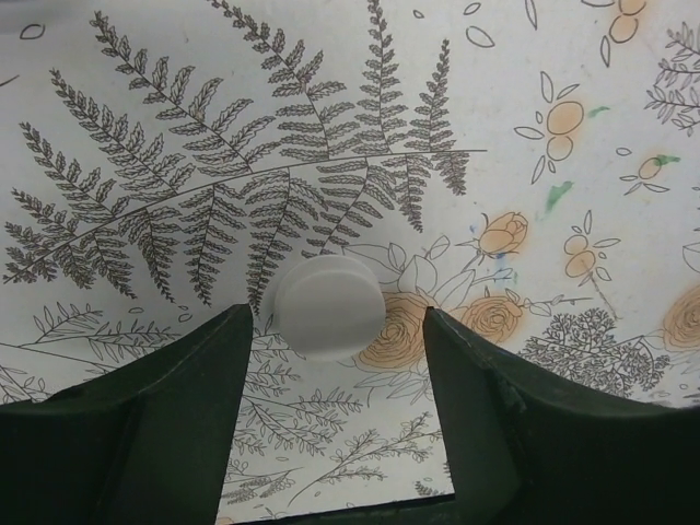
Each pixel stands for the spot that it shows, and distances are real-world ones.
Question: Measure the straight-line distance from pixel x=531, y=175 to pixel x=302, y=77.
Answer: 85 mm

Question: depth of pixel x=302, y=77
Answer: 124 mm

Question: is pixel x=587, y=200 further away than 400 mm from cam
True or false?
Answer: false

